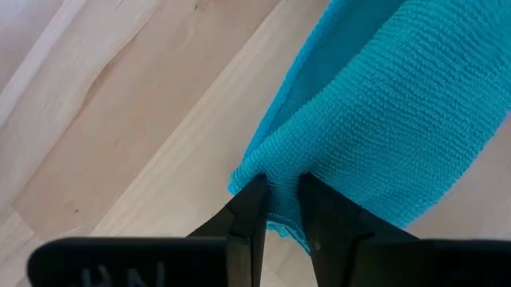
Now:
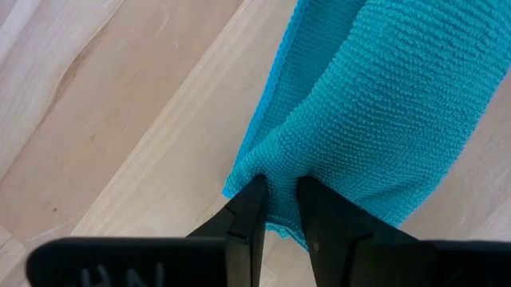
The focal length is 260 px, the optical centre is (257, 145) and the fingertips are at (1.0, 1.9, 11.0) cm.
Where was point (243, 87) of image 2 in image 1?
[262, 98]
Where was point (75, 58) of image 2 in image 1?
[104, 67]
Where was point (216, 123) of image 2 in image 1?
[235, 132]
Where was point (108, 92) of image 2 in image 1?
[133, 100]
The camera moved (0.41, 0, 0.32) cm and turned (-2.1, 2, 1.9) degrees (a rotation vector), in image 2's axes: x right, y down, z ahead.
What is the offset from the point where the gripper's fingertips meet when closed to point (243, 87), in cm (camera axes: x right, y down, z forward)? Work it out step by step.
In image 1: (262, 98)
Lens distortion: small
Corrected for the turn = (262, 98) rotated by (2.1, -2, -1.9) degrees = (251, 88)
Disparity in x = 251 - 243 = 8 px, too small to triangulate
Depth ≈ 11.5 cm
Right of the camera = (x - centre x) * depth / focal length = (243 - 257) * 11.5 / 260 = -0.6 cm
Down from the camera = (y - centre y) * depth / focal length = (87 - 145) * 11.5 / 260 = -2.6 cm
From the fingertips = (right, down, depth) - fingertips = (-0.6, -2.6, 11.5) - (1.0, 1.9, 11.0) = (-1.6, -4.5, 0.5) cm
If I closed now, would that point be between the fingertips? no
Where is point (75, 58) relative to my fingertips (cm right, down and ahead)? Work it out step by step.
In image 1: (104, 67)
Lens distortion: small, but the shift is too small to rely on once the turn is undone
Depth ≈ 12.4 cm
Right of the camera = (x - centre x) * depth / focal length = (75 - 257) * 12.4 / 260 = -8.7 cm
Down from the camera = (y - centre y) * depth / focal length = (58 - 145) * 12.4 / 260 = -4.1 cm
From the fingertips = (right, down, depth) - fingertips = (-8.7, -4.1, 12.4) - (1.0, 1.9, 11.0) = (-9.7, -6.0, 1.4) cm
If I closed now, would that point be between the fingertips? no
